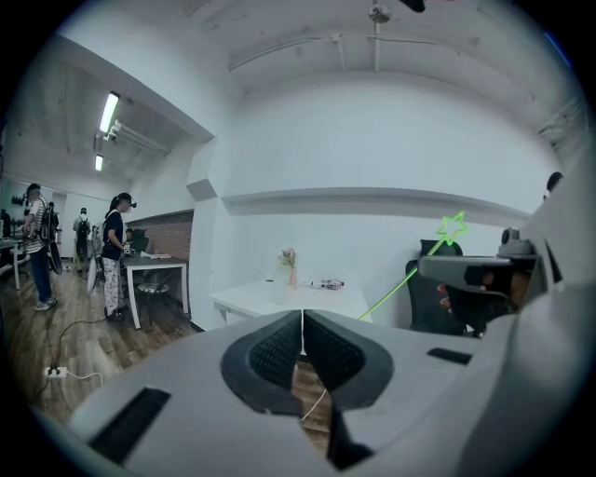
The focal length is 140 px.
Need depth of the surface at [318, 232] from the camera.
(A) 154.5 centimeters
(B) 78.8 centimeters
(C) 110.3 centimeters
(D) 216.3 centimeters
(C) 110.3 centimeters

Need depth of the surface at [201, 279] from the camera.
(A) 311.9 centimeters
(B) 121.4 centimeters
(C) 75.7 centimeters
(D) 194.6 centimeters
(B) 121.4 centimeters

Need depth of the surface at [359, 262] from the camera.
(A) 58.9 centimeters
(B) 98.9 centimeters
(B) 98.9 centimeters

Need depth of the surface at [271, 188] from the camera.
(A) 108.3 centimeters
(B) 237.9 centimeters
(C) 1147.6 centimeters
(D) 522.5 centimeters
(A) 108.3 centimeters

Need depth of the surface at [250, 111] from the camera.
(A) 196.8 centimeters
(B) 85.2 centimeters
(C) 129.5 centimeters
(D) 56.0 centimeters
(C) 129.5 centimeters

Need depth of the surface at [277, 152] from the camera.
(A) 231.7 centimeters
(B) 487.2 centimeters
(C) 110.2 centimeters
(C) 110.2 centimeters

